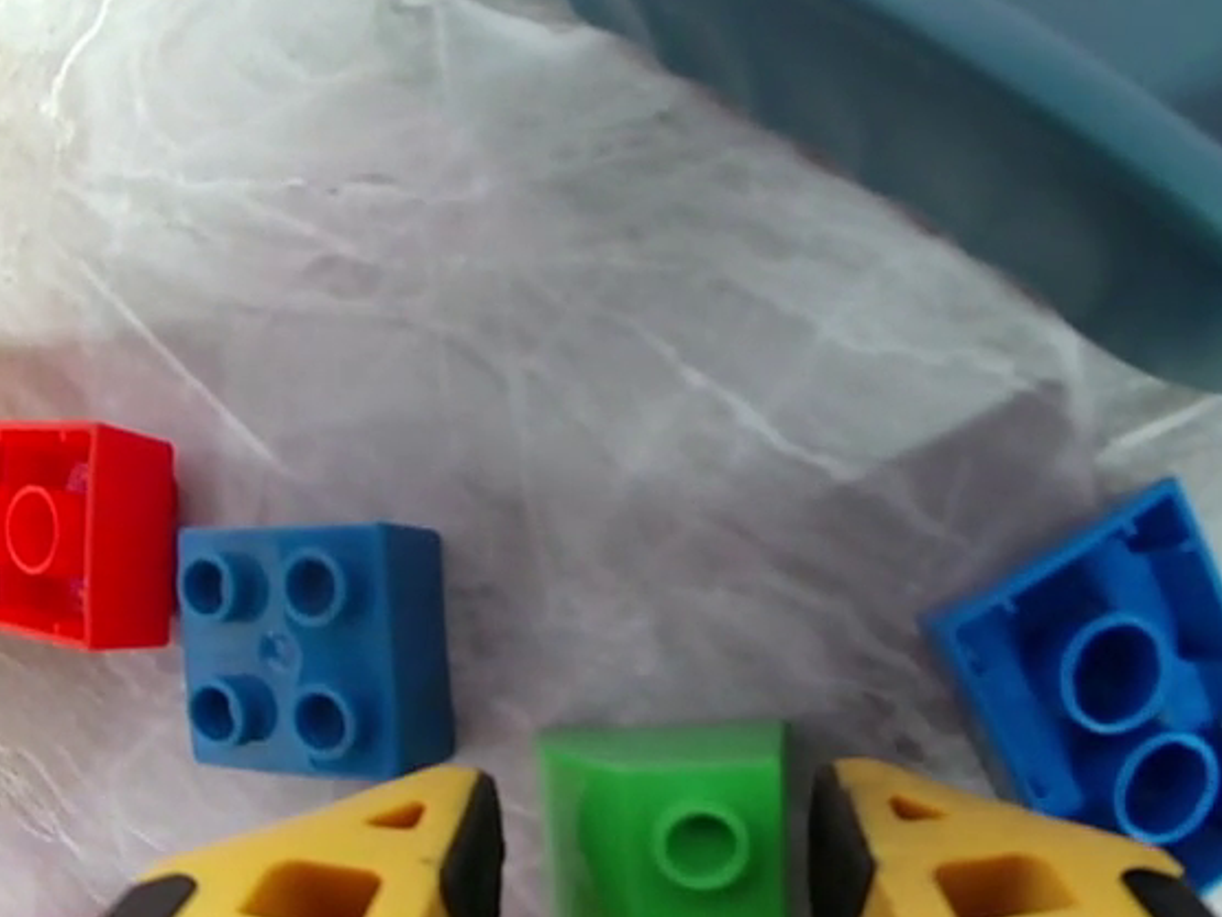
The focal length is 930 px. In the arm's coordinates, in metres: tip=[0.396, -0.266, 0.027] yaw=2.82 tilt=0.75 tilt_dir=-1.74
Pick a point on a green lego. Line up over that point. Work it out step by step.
Green lego: pixel (673, 865)
Where the gripper would land: (681, 797)
Offset right in the picture ≈ 0.001 m
Offset up in the picture ≈ -0.004 m
Picture right, in the arm's axes = (cos(yaw), sin(yaw)) = (cos(2.82), sin(2.82)) = (-0.949, 0.316)
Picture up, in the arm's axes = (-sin(yaw), cos(yaw)) = (-0.316, -0.949)
Move = offset right × picture right + offset up × picture up = 0.001 × (-0.949, 0.316) + (-0.004) × (-0.316, -0.949) = (0.000, 0.004) m
Goal = tip + move = (0.396, -0.266) + (0.000, 0.004) = (0.396, -0.262) m
Length of the move = √(0.000² + 0.004²) = 0.004 m
Lined up already (within 0.02 m)? 0.004 < 0.02, so yes
